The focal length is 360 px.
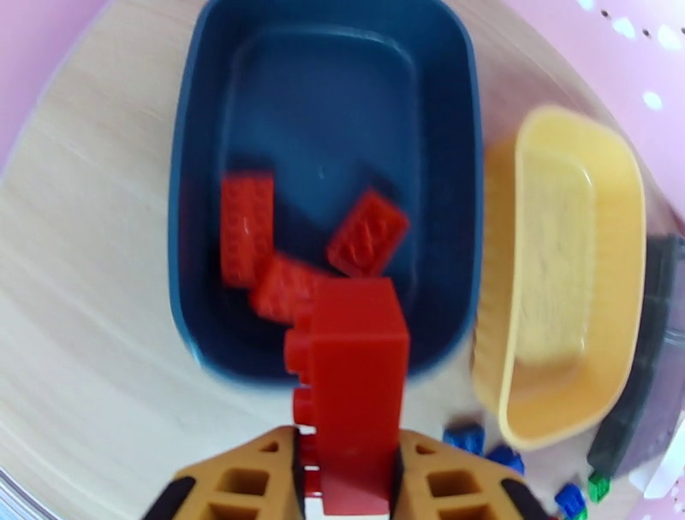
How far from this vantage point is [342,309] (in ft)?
0.25

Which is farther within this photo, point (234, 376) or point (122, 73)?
point (122, 73)

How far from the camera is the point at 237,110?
0.22 meters

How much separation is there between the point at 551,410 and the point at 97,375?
368 mm

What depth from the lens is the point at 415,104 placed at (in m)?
0.24

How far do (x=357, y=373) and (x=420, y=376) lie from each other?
0.13 m

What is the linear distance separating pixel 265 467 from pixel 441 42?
246mm

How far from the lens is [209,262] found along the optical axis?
0.696 feet

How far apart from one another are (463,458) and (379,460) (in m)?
0.02

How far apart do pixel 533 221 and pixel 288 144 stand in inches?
7.89

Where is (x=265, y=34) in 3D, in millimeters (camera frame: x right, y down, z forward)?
(-57, -167, 211)

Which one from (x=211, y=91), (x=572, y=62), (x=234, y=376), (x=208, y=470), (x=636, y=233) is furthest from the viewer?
(x=572, y=62)

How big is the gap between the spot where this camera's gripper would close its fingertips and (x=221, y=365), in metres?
0.10

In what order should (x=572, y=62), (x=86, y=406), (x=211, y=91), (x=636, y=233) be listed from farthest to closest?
(x=572, y=62)
(x=636, y=233)
(x=86, y=406)
(x=211, y=91)

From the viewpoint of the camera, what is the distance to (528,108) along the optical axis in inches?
10.34

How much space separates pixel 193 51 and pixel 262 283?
0.13 meters

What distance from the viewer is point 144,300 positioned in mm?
217

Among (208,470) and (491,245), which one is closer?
(208,470)

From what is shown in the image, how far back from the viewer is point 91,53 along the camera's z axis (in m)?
0.19

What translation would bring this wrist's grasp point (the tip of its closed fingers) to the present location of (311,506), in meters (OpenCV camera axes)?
(-0.031, 0.154, 0.161)

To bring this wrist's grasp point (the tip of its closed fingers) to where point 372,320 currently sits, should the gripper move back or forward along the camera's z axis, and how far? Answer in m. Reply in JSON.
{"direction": "back", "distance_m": 0.019}

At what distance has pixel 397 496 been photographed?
7.4 centimetres

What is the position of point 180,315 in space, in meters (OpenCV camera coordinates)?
(-0.080, 0.023, 0.159)

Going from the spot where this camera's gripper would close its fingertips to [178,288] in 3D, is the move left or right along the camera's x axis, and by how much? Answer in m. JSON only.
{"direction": "left", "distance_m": 0.082}

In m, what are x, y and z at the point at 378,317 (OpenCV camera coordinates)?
(0.007, 0.010, 0.073)

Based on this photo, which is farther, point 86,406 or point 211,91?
point 86,406

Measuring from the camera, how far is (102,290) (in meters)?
0.21
